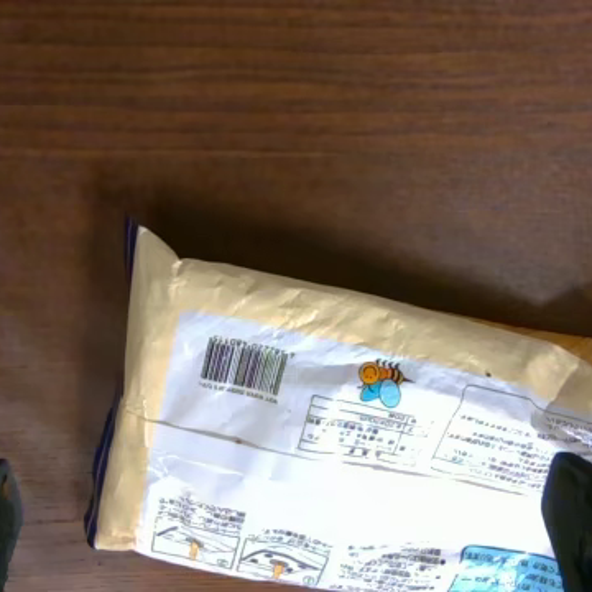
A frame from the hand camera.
**Question:** Whats the length of the barcode at 242,364
1: 0.025 metres
2: 0.047 metres
**Answer:** 1: 0.025 metres

